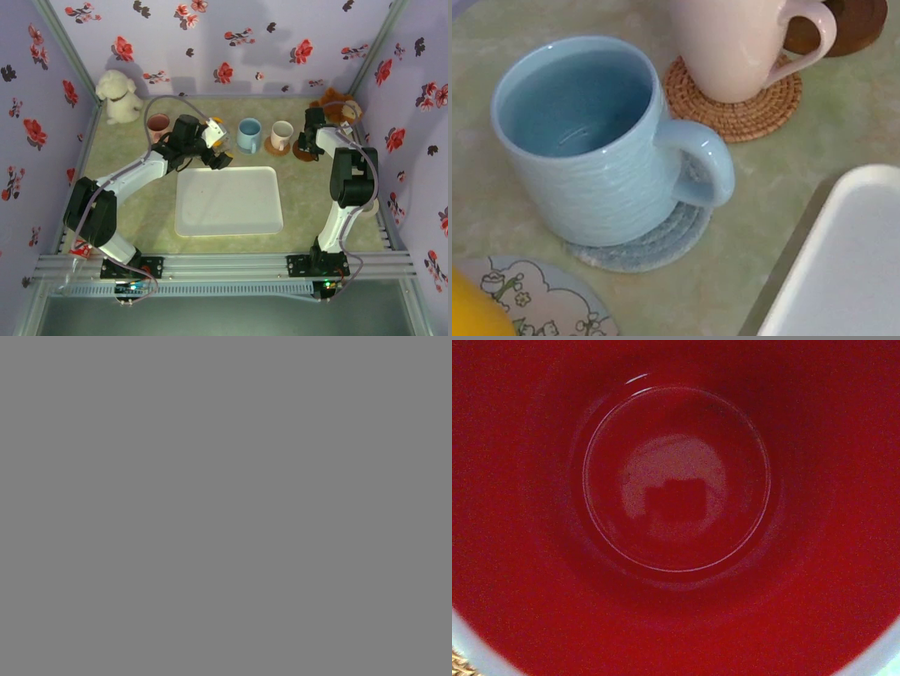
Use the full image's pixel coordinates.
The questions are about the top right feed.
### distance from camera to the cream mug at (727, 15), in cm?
27.9 centimetres

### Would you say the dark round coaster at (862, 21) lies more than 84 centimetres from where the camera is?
no

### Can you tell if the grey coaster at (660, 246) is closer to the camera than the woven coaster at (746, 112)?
yes

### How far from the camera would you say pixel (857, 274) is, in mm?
276 millimetres

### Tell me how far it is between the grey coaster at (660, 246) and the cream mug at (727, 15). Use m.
0.144 metres

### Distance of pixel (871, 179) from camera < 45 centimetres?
yes

